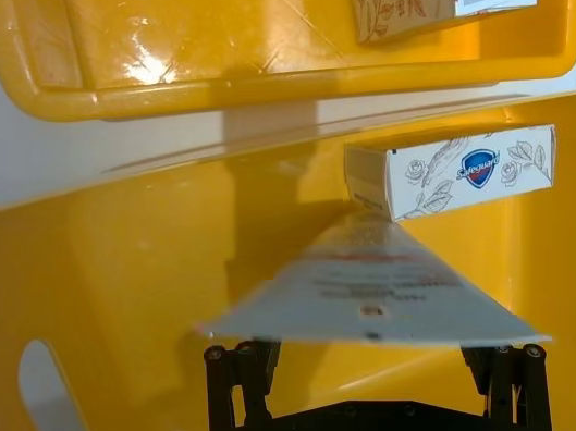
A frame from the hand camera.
Judging from the image, the carton at (452, 176) is about 10.9 centimetres long.
Measured across, the carton at (452, 176) comes to 3.3 centimetres.
